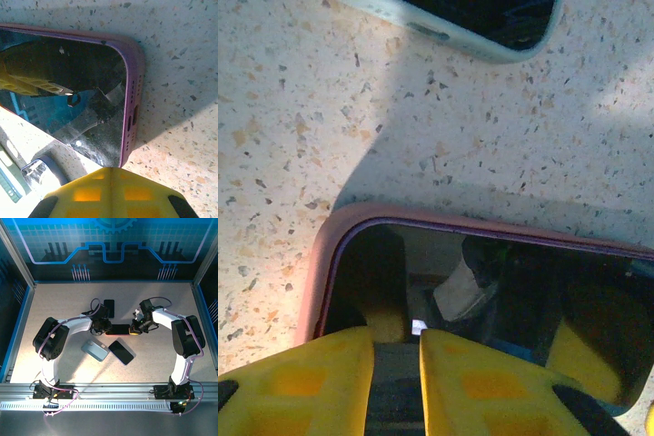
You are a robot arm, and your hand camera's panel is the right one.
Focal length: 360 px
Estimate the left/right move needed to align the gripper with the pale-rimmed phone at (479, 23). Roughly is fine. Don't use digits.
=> Right two centimetres.
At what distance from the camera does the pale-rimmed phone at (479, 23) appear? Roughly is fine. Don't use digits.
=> Nine centimetres.
